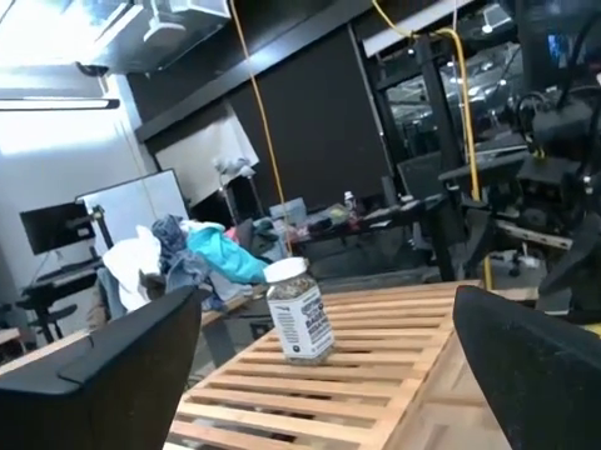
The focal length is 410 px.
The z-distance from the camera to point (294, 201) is 116.2 inches.
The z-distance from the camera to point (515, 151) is 42.0 inches.
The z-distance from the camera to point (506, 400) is 3.4 inches.
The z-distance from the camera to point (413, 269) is 143.6 inches.
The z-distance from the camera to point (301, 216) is 115.3 inches.
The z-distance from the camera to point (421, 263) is 143.4 inches.
